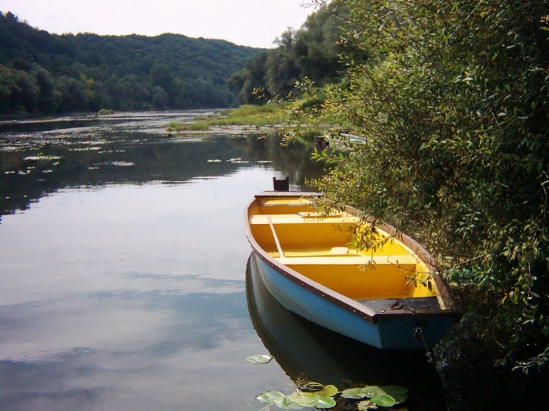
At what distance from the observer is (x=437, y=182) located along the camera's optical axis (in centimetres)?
422

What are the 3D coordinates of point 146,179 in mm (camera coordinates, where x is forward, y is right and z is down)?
(16141, -3508, -724)

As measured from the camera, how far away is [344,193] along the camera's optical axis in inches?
192

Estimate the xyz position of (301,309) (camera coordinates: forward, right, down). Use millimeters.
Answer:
(5266, 246, 935)

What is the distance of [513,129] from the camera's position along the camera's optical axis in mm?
3439

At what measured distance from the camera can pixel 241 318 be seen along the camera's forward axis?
20.1 ft

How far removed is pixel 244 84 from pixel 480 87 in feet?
203

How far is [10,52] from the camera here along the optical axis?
79.5 meters

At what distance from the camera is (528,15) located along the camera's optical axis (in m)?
3.38

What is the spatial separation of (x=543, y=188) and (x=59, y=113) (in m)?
72.2

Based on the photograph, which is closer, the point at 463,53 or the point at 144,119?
the point at 463,53

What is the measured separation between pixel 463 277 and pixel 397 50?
1823 mm

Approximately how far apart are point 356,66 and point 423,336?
208cm

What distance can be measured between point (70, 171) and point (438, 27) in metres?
15.5

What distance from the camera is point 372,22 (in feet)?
14.3

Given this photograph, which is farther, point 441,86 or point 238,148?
point 238,148

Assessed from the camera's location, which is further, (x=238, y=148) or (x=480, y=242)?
(x=238, y=148)

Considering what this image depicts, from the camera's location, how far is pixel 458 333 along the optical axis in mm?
5000

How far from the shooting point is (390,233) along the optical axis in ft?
20.3

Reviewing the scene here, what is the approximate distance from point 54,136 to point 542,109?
31.3 meters

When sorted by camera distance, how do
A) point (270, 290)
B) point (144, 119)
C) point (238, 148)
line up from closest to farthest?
point (270, 290) < point (238, 148) < point (144, 119)

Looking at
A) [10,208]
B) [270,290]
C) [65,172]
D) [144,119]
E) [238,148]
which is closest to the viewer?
[270,290]

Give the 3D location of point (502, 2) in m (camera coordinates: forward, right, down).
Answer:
(3.43, 1.33, -1.19)
